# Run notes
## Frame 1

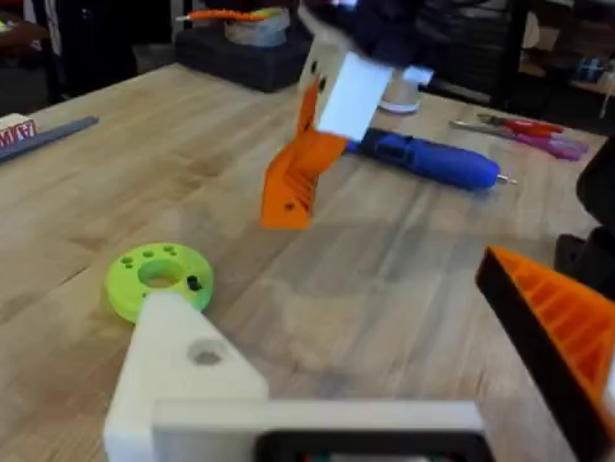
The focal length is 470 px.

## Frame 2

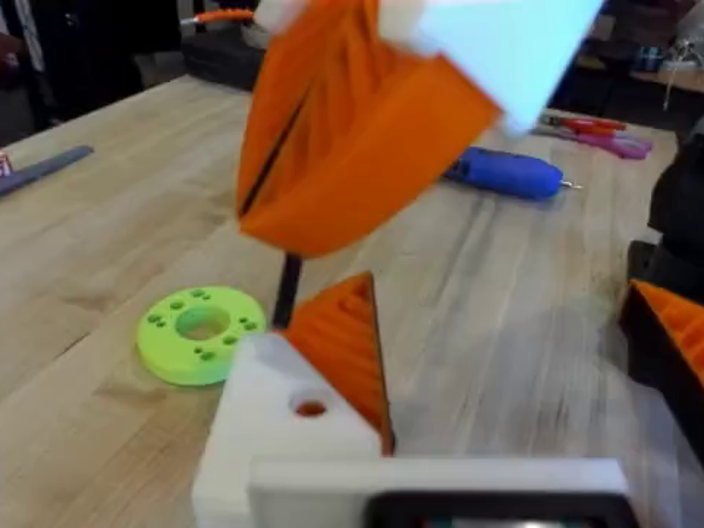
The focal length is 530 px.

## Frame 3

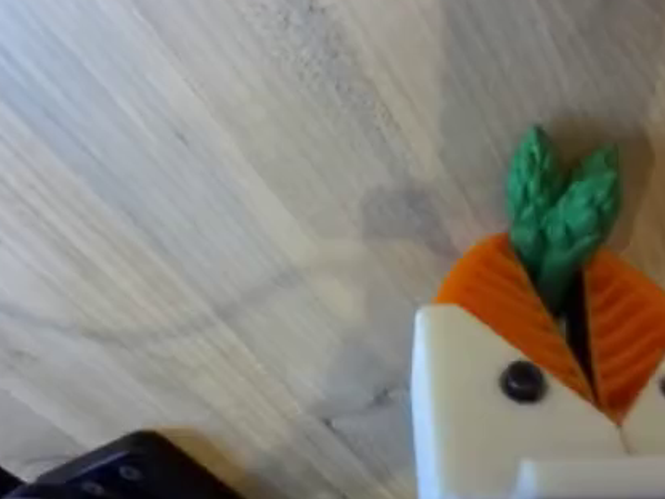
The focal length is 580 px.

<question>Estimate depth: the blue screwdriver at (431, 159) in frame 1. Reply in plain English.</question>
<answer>Looks like 607 millimeters.</answer>
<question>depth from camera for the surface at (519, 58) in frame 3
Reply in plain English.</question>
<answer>The depth is 151 millimeters.</answer>
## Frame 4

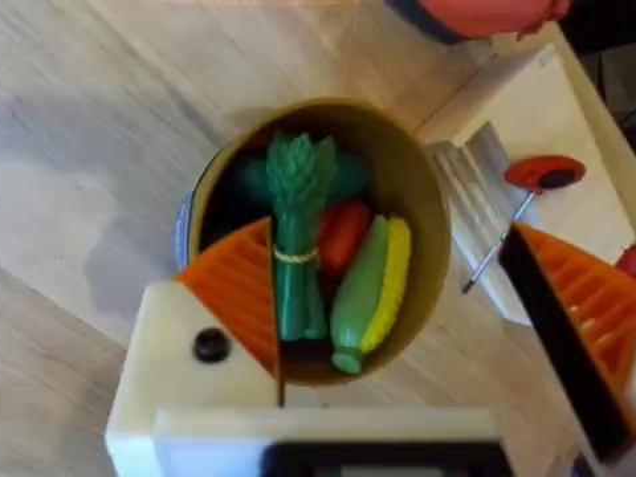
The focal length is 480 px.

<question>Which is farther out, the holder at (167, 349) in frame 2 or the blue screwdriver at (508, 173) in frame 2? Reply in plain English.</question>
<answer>The blue screwdriver, by depth.</answer>
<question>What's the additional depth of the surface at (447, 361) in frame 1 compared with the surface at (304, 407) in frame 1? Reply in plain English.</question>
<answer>By about 283 millimeters.</answer>
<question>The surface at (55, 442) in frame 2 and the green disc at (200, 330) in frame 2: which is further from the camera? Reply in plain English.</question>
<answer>That would be the green disc at (200, 330) in frame 2.</answer>
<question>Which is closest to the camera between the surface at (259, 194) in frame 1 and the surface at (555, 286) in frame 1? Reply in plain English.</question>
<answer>Looks like the surface at (555, 286) in frame 1.</answer>
